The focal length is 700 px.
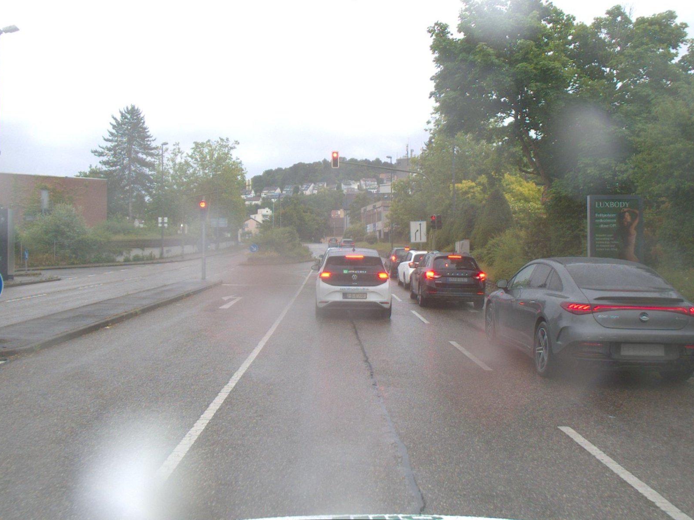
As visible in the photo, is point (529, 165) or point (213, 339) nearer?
point (213, 339)

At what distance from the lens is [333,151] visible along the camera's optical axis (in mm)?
42310

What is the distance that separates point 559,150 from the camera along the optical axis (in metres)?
23.1

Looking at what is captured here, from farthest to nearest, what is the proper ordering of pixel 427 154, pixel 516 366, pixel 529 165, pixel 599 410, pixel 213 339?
1. pixel 427 154
2. pixel 529 165
3. pixel 213 339
4. pixel 516 366
5. pixel 599 410

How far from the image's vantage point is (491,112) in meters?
24.3

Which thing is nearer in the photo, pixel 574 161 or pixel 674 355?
pixel 674 355

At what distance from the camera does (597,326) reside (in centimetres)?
817

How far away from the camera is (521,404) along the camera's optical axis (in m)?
7.25

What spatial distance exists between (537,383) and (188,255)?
2701 inches

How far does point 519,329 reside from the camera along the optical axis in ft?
34.0

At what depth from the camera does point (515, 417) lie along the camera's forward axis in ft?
21.8

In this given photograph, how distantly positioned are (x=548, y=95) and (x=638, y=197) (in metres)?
4.40

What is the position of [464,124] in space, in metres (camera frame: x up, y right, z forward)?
(4.61, 4.19, 24.98)

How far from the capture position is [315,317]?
15906 mm

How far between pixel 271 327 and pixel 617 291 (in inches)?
296

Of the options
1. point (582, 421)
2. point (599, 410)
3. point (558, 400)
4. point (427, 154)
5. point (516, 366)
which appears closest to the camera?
point (582, 421)

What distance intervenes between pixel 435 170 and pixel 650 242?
48.4 meters

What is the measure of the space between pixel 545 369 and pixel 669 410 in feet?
5.86

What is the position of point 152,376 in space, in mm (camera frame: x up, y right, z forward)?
(-1367, -2381, 8604)

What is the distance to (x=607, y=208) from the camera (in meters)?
18.0

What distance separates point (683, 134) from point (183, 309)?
12.4m

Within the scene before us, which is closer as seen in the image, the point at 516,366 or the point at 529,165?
the point at 516,366

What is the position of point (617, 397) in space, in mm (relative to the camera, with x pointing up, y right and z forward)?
(-1469, 3033, 7863)
